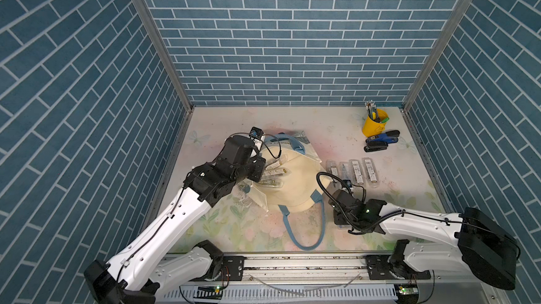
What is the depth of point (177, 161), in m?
1.023
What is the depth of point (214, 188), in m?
0.473
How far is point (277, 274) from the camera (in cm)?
74.4
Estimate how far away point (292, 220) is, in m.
0.855
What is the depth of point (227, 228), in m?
0.838
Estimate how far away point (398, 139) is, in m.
1.103
